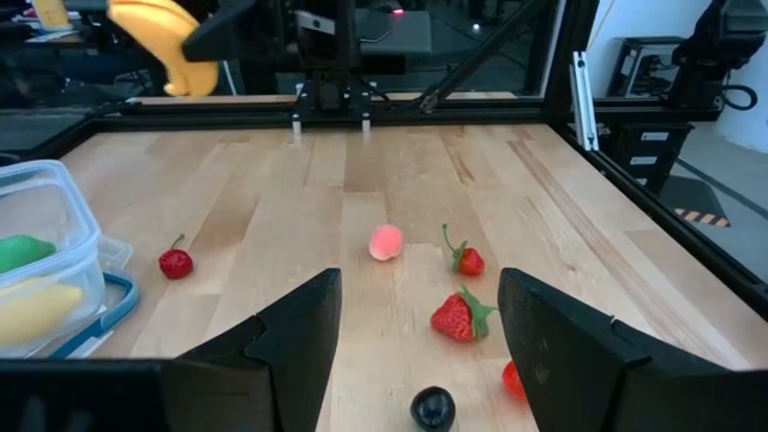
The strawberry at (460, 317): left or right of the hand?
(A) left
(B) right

B

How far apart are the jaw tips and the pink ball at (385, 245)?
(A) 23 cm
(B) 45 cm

A

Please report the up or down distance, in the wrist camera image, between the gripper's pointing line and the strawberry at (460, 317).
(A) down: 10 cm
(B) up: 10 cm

A

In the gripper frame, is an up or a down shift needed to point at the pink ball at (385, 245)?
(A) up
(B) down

B

